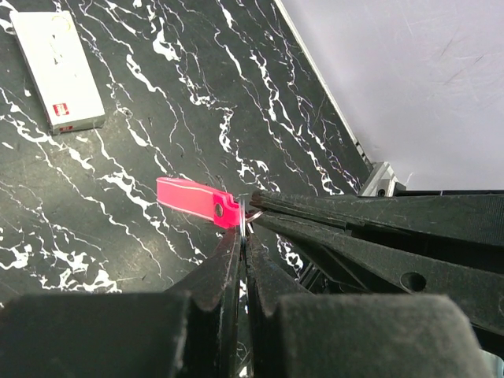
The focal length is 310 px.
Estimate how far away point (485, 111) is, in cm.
47.8
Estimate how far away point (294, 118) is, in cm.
53.8
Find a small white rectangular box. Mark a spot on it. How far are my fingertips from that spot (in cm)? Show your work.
Where the fingertips would meet: at (242, 230), depth ≈ 14.9 cm
Small white rectangular box: at (48, 37), depth ≈ 30.5 cm
Ahead = object depth - fingertip depth = 30.5 - 14.9 = 15.6 cm
Right of the fingertips ≈ -19.6 cm
Down from the fingertips ≈ -17.2 cm
Total distance = √(ahead² + right² + down²) = √(15.6² + (-19.6)² + (-17.2)²) = 30.4 cm
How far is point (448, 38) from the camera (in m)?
0.445
